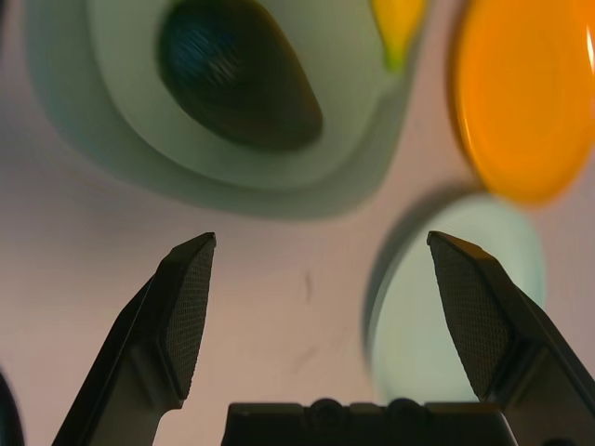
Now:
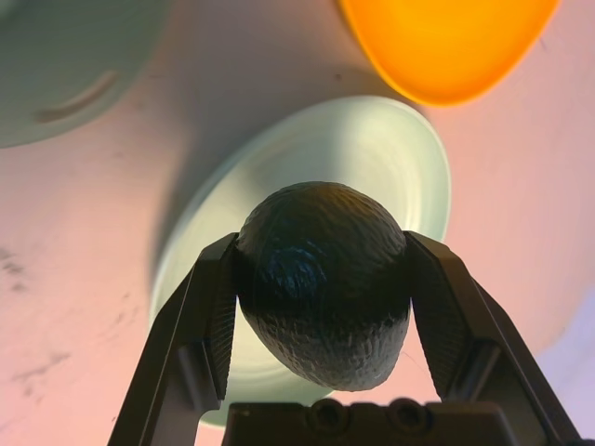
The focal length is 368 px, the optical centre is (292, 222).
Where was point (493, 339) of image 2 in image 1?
on the gripper
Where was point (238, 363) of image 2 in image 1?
[398, 388]
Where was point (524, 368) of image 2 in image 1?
on the gripper
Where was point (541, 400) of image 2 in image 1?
on the gripper
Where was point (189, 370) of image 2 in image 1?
on the gripper
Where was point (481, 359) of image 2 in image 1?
on the gripper
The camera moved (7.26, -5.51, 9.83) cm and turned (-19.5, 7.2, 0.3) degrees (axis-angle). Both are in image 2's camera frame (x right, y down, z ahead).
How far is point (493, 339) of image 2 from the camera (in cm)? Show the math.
In image 1: it moves with the camera, so can't triangulate
Depth by eye ≈ 7.6 cm
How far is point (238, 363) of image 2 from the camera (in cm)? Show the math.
In image 1: (398, 388)
Lens distortion: small
Without the rotation = (398, 388) rotated by (19.5, -7.2, -0.3) degrees = (343, 250)
Disparity in y = 250 - 363 = -113 px
Pixels from centre = 250 - 222 = 28 px
Depth = (focal length * move down - pixels from centre * move ahead) / disparity = (368 * (-5.51) - 28 * 9.83) / (-113) = (-2027.68 - 275.24) / (-113) = -2302.92 / (-113) = 20.4 cm
